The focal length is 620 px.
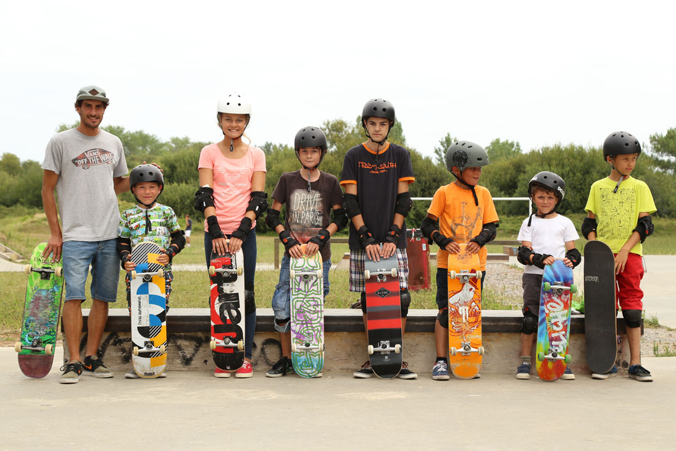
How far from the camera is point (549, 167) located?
1609 inches

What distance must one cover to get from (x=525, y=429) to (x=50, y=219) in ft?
11.4

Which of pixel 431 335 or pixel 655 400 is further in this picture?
pixel 431 335

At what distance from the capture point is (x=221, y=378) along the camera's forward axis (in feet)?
14.5

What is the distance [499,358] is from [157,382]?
2515mm

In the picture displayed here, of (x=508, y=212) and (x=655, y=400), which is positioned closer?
(x=655, y=400)

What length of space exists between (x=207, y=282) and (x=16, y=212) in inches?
1445

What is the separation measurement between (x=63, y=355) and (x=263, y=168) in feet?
6.99

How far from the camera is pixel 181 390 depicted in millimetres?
4067

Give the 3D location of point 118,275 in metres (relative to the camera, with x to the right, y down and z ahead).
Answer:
(-1.62, 0.37, 4.53)

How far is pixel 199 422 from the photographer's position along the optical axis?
3.29 metres

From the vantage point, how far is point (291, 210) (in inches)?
182

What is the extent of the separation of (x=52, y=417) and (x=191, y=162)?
4807 centimetres

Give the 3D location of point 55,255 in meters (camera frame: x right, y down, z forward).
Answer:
(-2.07, 0.22, 4.51)

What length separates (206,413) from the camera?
3.47 metres

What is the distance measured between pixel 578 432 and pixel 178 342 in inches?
114

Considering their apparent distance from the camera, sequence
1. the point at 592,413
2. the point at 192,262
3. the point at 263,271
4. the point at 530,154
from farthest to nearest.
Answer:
1. the point at 530,154
2. the point at 192,262
3. the point at 263,271
4. the point at 592,413

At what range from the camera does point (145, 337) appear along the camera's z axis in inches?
174

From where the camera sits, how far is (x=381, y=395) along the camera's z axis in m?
3.93

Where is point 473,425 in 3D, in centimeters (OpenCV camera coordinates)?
(71, 105, 325)

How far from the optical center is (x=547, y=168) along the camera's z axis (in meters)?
41.6

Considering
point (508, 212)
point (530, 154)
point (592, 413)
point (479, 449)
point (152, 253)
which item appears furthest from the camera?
point (530, 154)

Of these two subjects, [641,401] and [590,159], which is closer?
[641,401]
